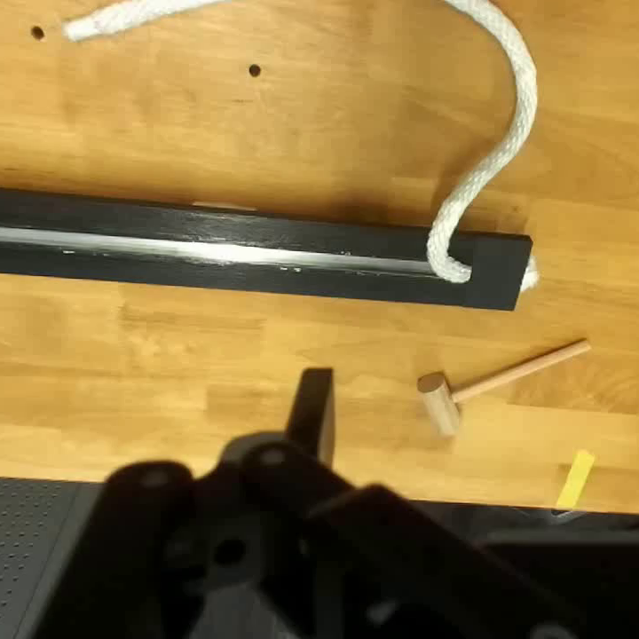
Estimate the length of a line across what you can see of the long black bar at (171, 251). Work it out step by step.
Real size ≈ 6.6 cm
Endpoints: (169, 284), (175, 206)
Size in the image = √((175 - 169)² + (284 - 206)²) = 78 px
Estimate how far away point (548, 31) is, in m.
0.521
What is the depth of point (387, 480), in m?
0.744
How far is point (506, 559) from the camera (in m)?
0.089
